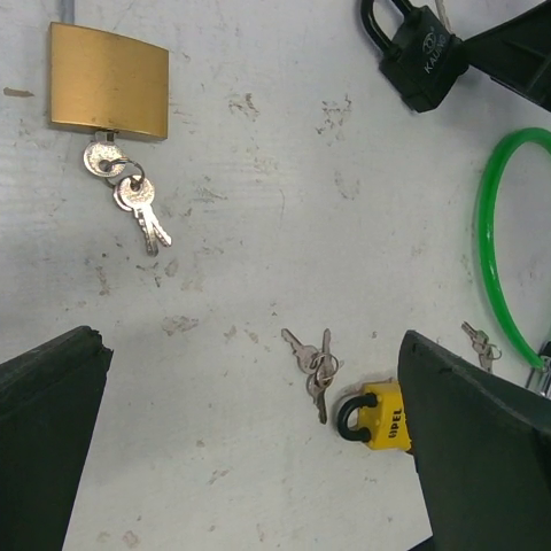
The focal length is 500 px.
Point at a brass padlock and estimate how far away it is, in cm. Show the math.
Position in the image: (109, 83)
Edges: (50, 72), (168, 90)
Apparent size = √((168 − 50)² + (90 − 72)²) = 119 px
Real size ≈ 5.6 cm
Depth = focal length × real size ÷ apparent size = 500 × 5.6 ÷ 119 = 23.5 cm
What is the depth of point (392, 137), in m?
0.36
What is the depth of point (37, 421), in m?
0.11
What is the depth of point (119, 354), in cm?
26.5
